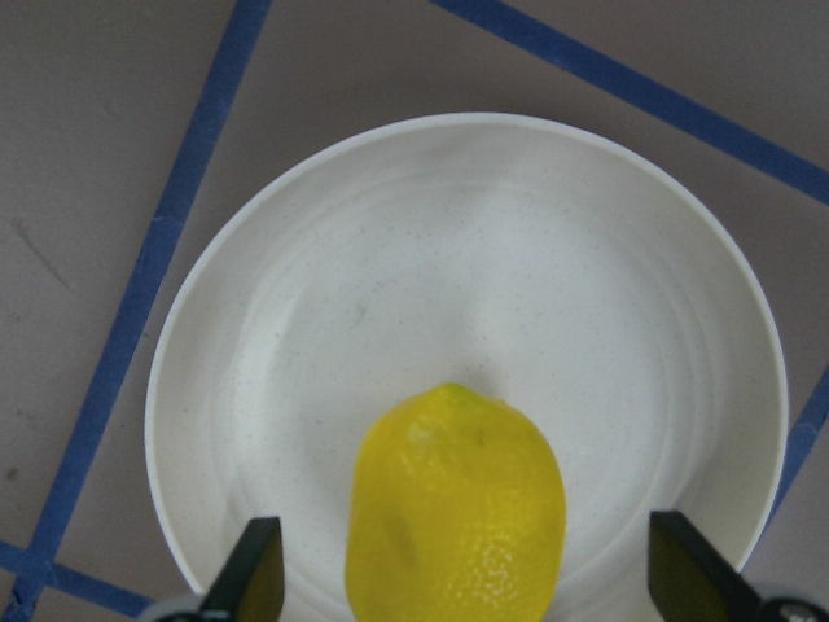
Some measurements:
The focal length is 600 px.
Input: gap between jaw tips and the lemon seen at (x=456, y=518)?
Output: About 0.5 inches from the lemon seen at (x=456, y=518).
